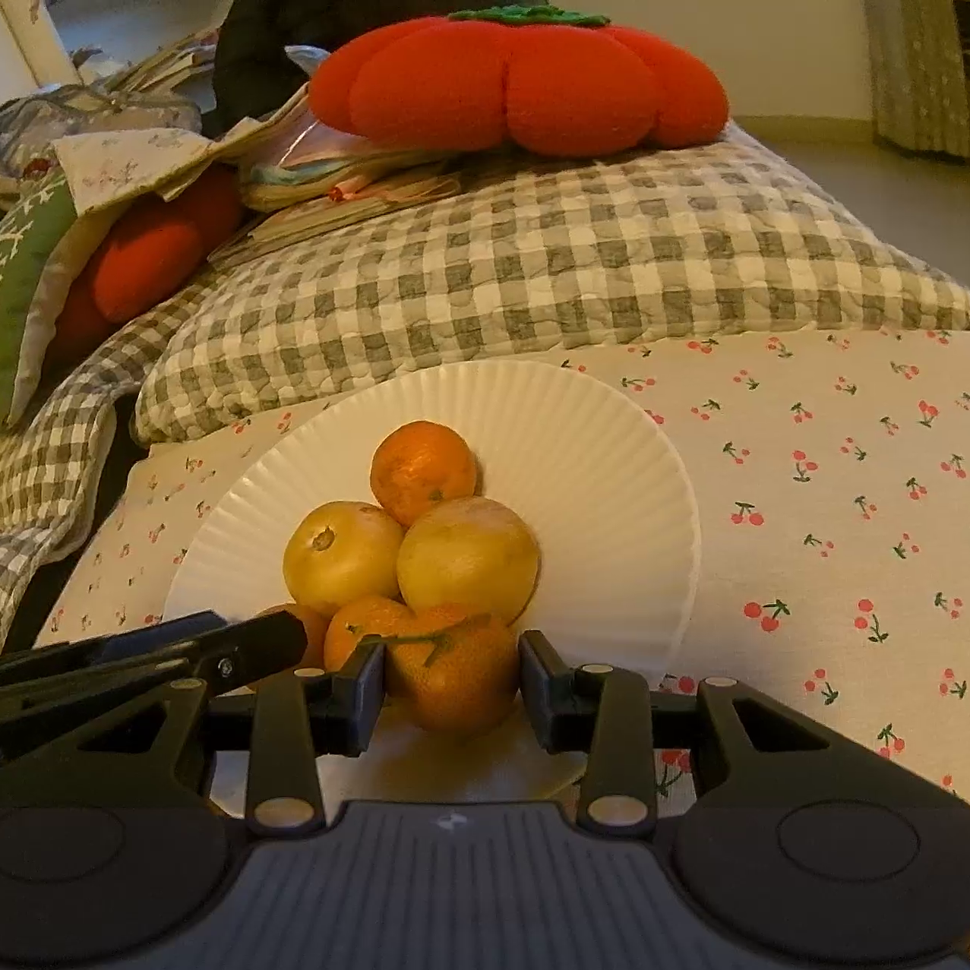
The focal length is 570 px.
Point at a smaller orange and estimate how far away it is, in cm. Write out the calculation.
Position in the image: (424, 471)
Edges: (373, 493), (468, 445)
Apparent size = sqrt((468 - 373)**2 + (493 - 445)**2) = 106 px
Actual size ~ 4.1 cm
Depth = focal length * actual size / apparent size = 570 * 4.1 / 106 = 22.0 cm
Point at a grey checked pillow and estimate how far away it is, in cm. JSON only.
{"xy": [530, 273], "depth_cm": 29.8}
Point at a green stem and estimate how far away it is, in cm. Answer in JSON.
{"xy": [435, 638], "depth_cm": 13.2}
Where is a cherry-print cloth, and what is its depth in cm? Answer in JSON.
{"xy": [872, 532], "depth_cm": 18.0}
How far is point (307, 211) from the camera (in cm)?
46.8
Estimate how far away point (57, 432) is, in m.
0.375
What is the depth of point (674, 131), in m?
0.327
